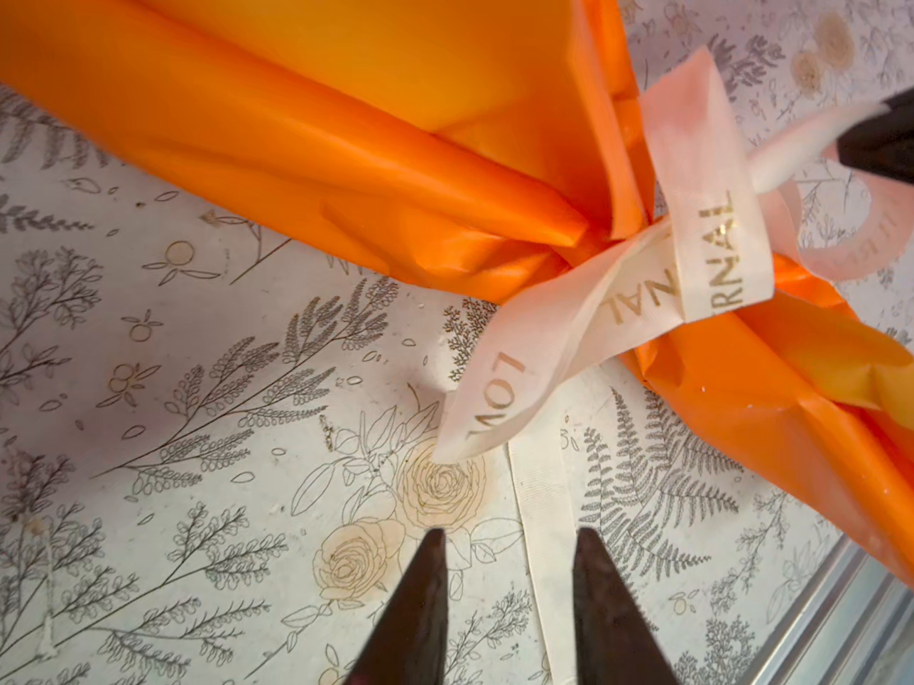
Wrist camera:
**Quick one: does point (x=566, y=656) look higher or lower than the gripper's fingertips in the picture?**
In the picture, point (x=566, y=656) appears lower than the gripper's fingertips.

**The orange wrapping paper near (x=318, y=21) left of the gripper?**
Yep

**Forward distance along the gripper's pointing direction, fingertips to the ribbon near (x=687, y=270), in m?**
The ribbon near (x=687, y=270) lies ahead of the gripper tips, along the gripper axis, by 0.065 meters.

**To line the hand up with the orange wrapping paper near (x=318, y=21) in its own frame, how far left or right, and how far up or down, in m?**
The sideways and vertical offset from the gripper's axis to the orange wrapping paper near (x=318, y=21) is 0.041 meters to the left and 0.088 meters up.

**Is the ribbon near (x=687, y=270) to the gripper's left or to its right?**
The lateral correction needed for the ribbon near (x=687, y=270) is to the right.

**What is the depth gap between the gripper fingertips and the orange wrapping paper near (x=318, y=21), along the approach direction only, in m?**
Counting only the direction the gripper points, the orange wrapping paper near (x=318, y=21) is ahead of the jaw tips by 0.055 meters.

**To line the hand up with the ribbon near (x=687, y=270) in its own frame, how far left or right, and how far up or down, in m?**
To center the ribbon near (x=687, y=270) on the tool axis, the gripper moves 0.053 meters to the right and 0.027 meters up.

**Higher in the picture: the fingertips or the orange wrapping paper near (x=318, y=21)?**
In the picture, the orange wrapping paper near (x=318, y=21) appears higher than the fingertips.

